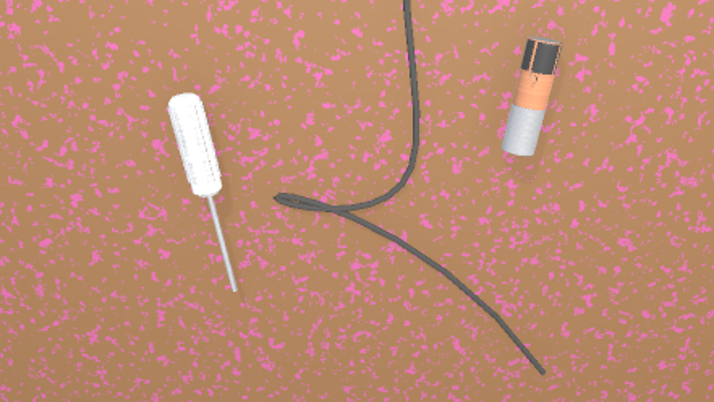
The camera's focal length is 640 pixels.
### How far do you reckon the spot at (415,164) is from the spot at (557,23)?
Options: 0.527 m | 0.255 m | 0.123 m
0.123 m

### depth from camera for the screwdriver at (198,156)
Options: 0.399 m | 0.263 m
0.399 m

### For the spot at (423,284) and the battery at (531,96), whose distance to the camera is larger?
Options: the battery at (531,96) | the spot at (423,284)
the spot at (423,284)

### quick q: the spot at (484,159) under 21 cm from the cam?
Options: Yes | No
No

